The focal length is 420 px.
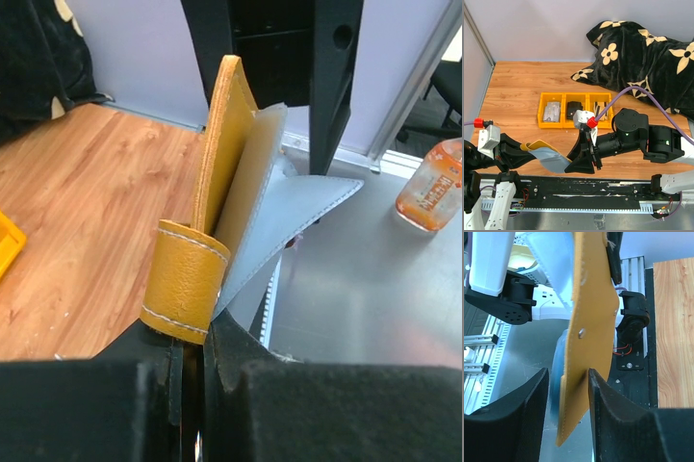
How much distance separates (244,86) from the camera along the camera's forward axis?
4.28 inches

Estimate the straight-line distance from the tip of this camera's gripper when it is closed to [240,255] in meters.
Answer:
0.05

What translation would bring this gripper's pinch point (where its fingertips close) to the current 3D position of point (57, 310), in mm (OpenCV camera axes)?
(-226, 89, 404)

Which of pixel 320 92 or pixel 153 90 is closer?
pixel 320 92

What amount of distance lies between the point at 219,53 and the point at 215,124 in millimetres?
101

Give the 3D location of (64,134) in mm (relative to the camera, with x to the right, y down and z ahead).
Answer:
(-327, -191, 793)

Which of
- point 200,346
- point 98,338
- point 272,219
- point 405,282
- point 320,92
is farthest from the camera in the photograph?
point 405,282

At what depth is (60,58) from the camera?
2.507ft

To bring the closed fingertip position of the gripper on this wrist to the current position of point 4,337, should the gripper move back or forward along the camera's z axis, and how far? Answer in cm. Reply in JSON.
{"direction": "forward", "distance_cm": 36.5}

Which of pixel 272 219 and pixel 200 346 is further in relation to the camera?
pixel 272 219

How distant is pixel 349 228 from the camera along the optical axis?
2.556 ft

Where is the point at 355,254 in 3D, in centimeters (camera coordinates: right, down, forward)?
(21.4, 4.1, 74.0)

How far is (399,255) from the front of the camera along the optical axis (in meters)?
0.76

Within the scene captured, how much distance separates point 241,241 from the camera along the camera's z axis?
10.6cm

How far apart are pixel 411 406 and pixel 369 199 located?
85.3 centimetres

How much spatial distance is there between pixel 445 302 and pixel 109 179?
60.9 centimetres

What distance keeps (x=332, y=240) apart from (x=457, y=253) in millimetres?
240

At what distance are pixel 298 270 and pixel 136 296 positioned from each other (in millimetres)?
265

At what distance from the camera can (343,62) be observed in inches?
7.08

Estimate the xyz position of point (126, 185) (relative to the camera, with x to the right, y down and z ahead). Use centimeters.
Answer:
(-18.9, -8.2, 73.7)

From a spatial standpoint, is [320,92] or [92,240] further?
[92,240]

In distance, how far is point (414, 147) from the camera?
249.7 cm

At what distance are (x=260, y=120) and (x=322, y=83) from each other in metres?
0.08

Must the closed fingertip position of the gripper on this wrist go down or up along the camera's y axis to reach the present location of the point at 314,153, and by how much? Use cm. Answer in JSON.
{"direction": "up", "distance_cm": 5.5}

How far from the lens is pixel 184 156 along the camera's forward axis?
82.0cm

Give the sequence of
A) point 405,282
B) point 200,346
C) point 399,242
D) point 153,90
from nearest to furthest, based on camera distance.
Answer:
point 200,346 → point 405,282 → point 399,242 → point 153,90

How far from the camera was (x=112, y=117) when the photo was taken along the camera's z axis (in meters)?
0.86
